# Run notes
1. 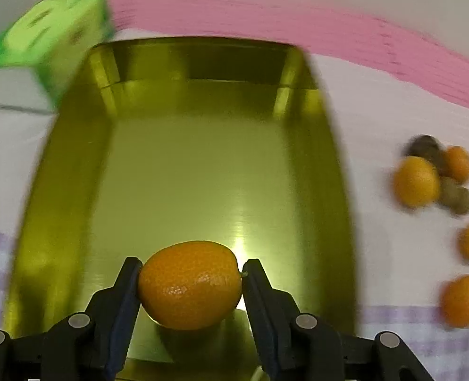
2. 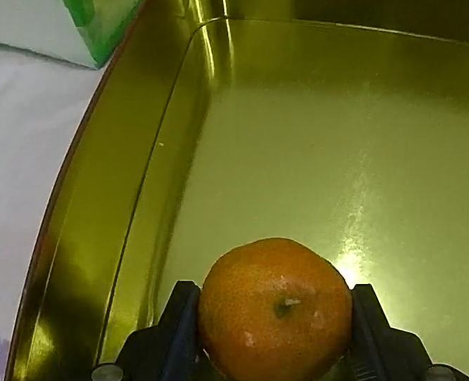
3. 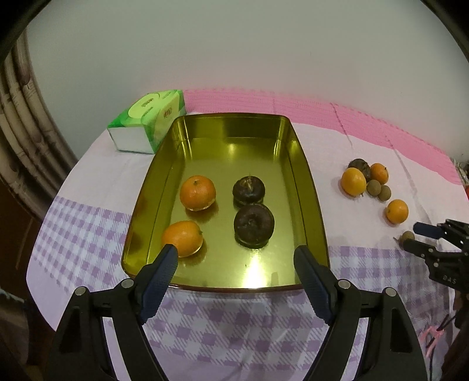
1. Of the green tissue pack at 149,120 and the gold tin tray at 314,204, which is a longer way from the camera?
the green tissue pack
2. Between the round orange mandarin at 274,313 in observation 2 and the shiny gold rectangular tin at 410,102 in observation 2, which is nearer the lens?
the round orange mandarin
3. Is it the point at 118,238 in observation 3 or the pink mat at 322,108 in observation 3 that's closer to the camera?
the point at 118,238 in observation 3
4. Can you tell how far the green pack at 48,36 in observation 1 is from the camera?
7.1in
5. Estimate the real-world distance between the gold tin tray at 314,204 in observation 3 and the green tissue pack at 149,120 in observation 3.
10.1in
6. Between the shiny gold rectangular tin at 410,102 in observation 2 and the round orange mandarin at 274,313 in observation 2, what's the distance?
4.1in
